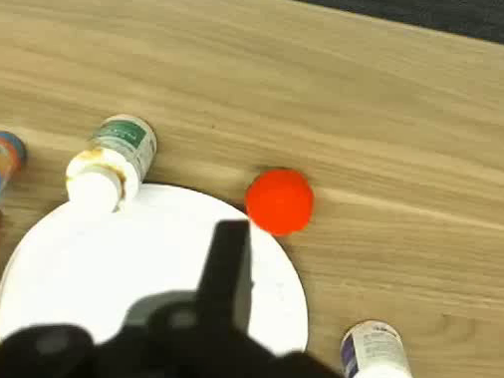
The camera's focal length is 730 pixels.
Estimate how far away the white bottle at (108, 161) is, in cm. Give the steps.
Real size: about 3.7 cm
Edge pixels: (84, 150), (143, 177)
Size in the image = sqrt((143 - 84)^2 + (177 - 150)^2) = 65 px
Depth = focal length * real size / size in the image = 730 * 3.7 / 65 = 41.6 cm
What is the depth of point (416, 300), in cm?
55.0
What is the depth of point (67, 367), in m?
0.10
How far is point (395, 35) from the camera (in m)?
0.49
